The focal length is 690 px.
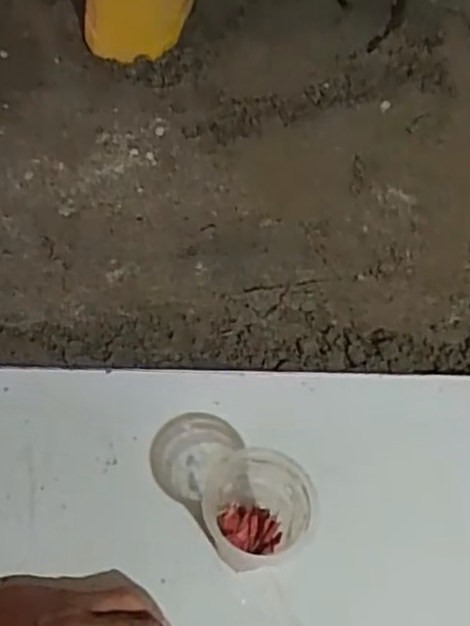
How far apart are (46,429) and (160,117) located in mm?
395

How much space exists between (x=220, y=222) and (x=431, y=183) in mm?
238

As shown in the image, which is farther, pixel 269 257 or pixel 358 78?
pixel 358 78

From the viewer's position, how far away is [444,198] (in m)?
0.755

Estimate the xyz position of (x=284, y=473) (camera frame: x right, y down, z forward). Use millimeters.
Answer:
(33, 109, 477)

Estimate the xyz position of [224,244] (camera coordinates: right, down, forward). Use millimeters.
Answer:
(-11, -68, 695)

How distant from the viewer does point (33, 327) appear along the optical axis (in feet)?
2.031

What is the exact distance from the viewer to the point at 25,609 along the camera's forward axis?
1.469 ft

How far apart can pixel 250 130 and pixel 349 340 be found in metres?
0.273

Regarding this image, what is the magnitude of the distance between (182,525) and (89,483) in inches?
3.08

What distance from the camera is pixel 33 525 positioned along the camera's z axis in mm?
509

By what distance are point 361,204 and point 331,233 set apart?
1.89 inches

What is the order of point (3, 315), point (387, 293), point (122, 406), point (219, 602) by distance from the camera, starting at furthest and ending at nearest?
point (387, 293)
point (3, 315)
point (122, 406)
point (219, 602)

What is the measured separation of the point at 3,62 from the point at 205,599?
2.176ft

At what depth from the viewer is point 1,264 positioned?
2.155ft

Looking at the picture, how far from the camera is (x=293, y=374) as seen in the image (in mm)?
598

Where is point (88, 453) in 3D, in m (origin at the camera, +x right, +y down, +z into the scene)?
(-0.116, 0.111, 0.540)

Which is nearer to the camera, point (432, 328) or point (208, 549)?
point (208, 549)

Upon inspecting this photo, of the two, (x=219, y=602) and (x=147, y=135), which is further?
(x=147, y=135)

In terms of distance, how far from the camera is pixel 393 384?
603mm

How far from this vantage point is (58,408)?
559 millimetres

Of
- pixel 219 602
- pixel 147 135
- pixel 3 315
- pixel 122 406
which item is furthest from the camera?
pixel 147 135

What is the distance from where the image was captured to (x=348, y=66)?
0.805 meters
